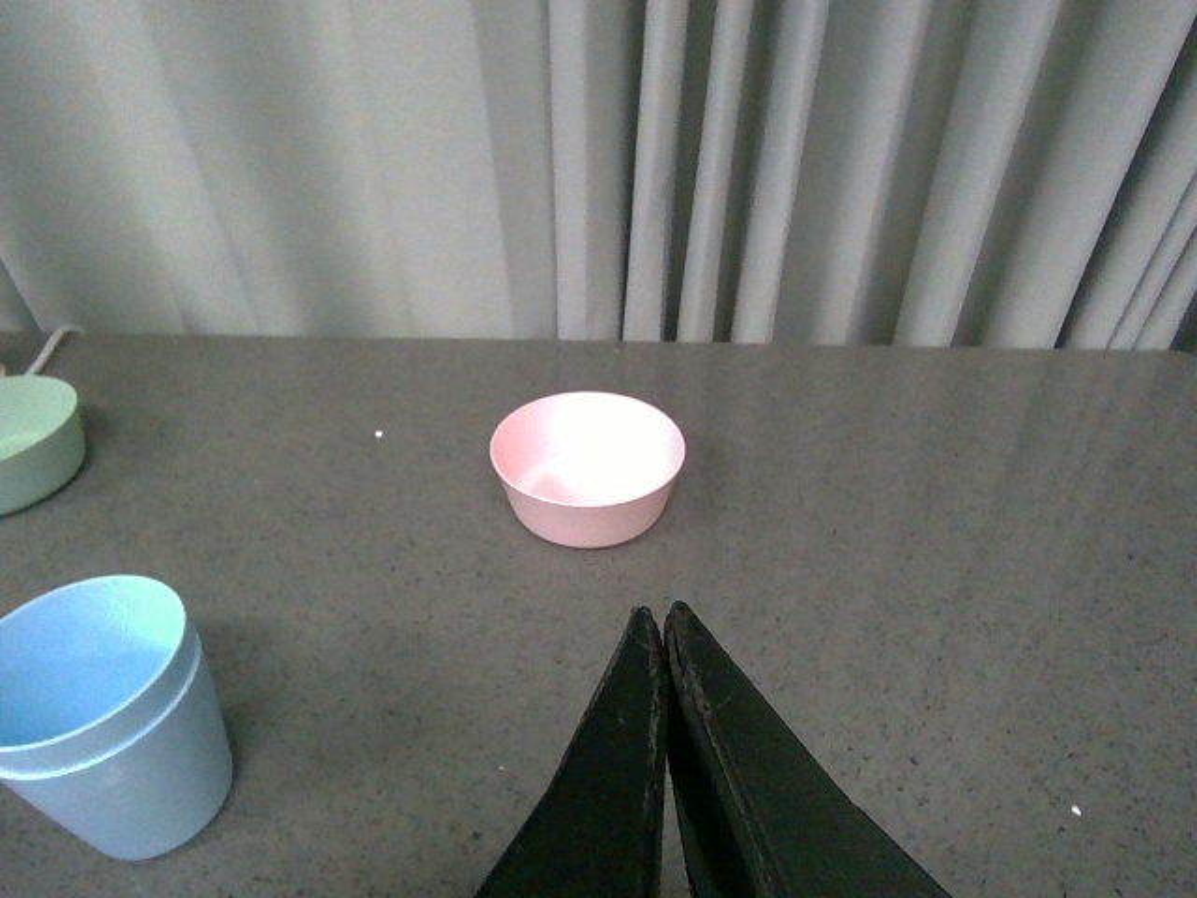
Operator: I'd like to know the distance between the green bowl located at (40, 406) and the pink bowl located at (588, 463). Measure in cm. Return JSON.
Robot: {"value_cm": 40.5}
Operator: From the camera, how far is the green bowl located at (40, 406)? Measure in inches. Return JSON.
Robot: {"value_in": 21.3}
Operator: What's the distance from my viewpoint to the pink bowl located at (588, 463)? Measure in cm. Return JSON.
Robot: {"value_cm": 51.4}
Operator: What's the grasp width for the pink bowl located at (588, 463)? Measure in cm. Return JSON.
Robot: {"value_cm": 11.3}
